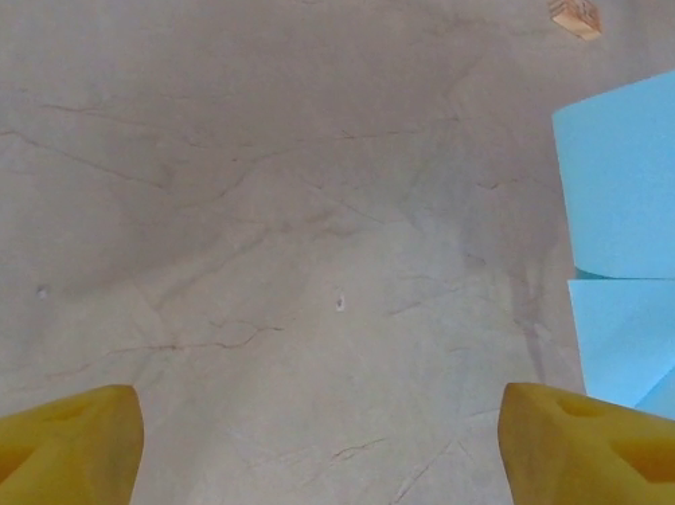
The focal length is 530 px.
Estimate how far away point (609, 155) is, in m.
0.284
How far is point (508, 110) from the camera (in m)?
0.394
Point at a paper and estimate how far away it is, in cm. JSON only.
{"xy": [652, 157], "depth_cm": 26.5}
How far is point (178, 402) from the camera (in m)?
0.212
